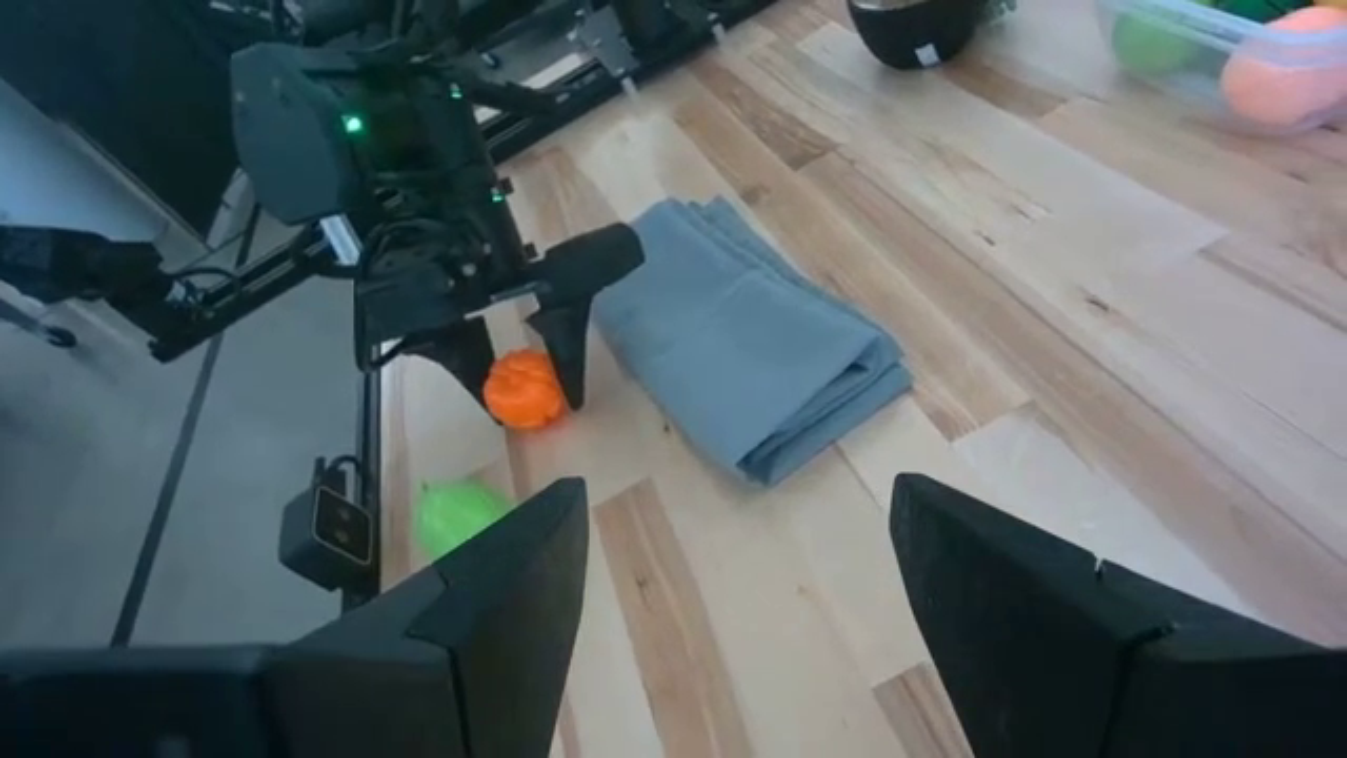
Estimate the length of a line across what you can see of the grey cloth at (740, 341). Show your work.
Physical size ≈ 11.6 cm
Edges: (674, 422), (796, 274)
Size in the image = √((796 - 674)² + (422 - 274)²) = 192 px
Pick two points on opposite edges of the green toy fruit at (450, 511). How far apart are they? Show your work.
Physical size ≈ 4.2 cm
Edges: (418, 532), (485, 489)
Size in the image = √((485 - 418)² + (532 - 489)²) = 80 px
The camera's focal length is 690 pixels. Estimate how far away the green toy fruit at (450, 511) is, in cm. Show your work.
Depth = focal length · physical size / size in the image = 690 · 4.2 / 80 = 36.2 cm
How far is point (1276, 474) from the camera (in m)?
0.261
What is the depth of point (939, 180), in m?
0.441
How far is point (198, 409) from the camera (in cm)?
256.7
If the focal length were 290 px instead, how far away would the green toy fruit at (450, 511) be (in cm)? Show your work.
Depth = focal length · physical size / size in the image = 290 · 4.2 / 80 = 15.2 cm
